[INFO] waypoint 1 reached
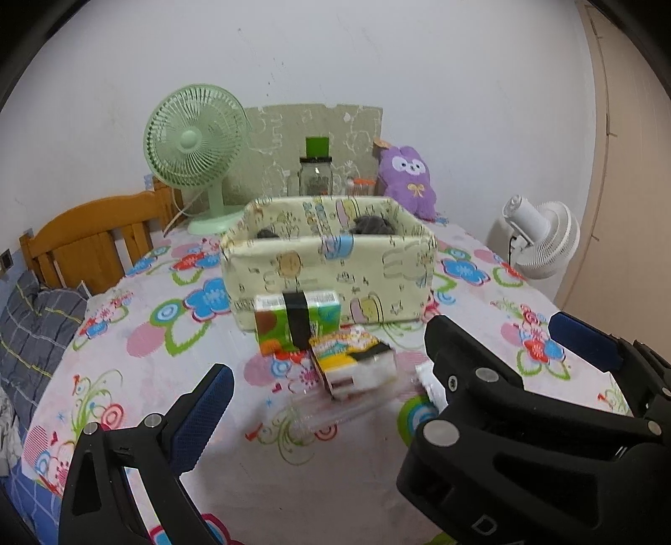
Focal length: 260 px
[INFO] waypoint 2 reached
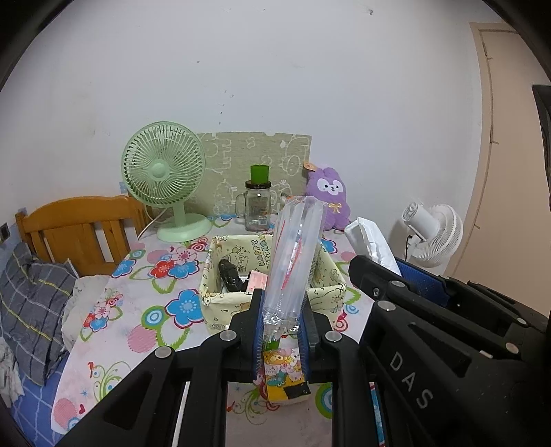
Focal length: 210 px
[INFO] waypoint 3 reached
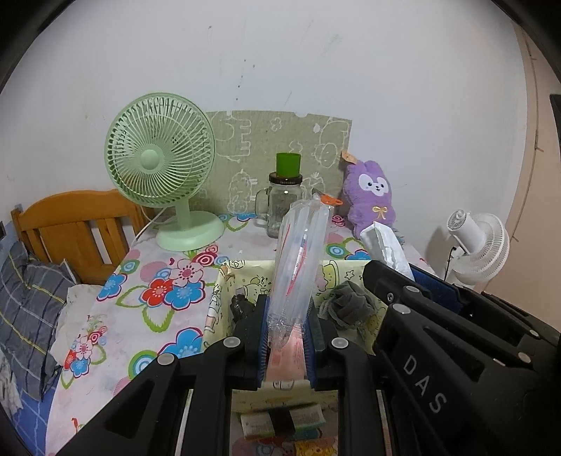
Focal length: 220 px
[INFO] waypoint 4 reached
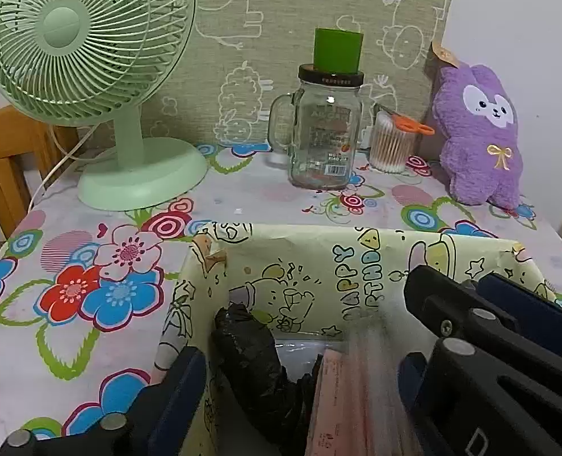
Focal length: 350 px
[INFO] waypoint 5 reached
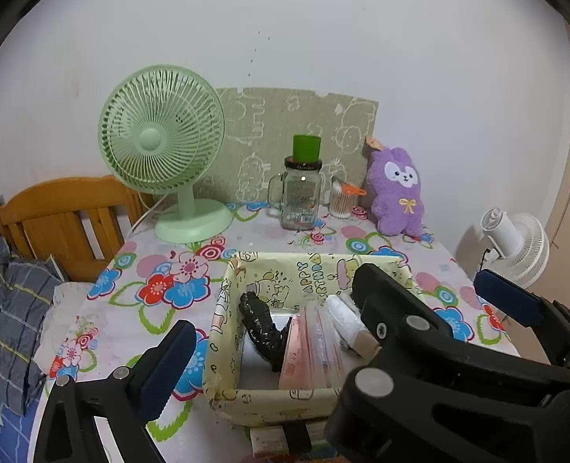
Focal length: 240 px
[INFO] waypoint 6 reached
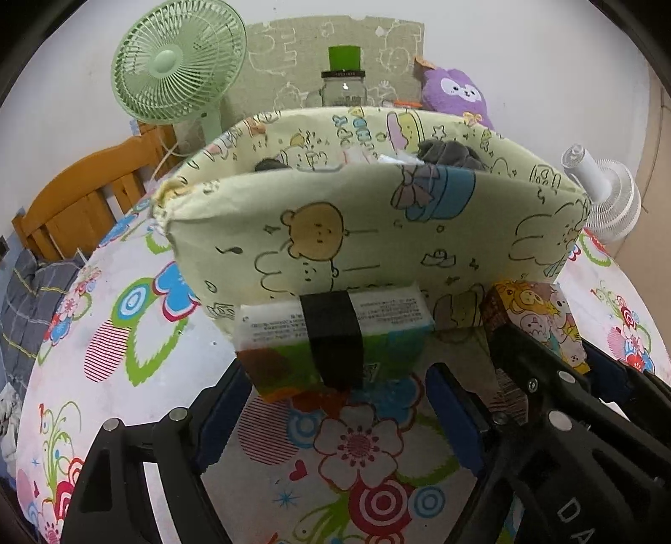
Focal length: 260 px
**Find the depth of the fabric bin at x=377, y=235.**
3 in from the camera.

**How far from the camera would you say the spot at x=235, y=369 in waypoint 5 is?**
It's roughly 7 in from the lens.

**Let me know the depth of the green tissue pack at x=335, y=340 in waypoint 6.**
Estimated at 3 in.

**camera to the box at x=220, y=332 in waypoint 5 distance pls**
7 in, roughly.

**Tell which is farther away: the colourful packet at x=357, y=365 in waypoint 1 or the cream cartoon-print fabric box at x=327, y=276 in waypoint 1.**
The cream cartoon-print fabric box is deeper.

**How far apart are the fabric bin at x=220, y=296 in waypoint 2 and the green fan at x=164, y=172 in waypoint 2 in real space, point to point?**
That's roughly 13 in.

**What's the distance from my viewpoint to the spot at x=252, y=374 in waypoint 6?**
The spot at x=252, y=374 in waypoint 6 sits about 4 in away.

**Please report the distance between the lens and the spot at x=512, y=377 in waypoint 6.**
Approximately 3 in.

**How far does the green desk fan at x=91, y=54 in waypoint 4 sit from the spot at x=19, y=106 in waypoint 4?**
It comes to 4 in.

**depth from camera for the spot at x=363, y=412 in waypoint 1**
The depth is 7 in.

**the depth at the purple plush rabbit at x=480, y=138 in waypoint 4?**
16 in or so.

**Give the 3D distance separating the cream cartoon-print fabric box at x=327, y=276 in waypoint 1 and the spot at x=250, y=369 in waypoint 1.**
The distance is about 4 in.

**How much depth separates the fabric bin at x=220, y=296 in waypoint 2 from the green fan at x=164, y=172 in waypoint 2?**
Around 7 in, I think.

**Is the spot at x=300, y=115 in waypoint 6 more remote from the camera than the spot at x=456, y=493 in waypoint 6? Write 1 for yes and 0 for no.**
1

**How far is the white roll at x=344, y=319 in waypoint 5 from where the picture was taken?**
Somewhere near 9 in.

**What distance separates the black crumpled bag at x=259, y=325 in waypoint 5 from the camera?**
It's roughly 9 in from the lens.

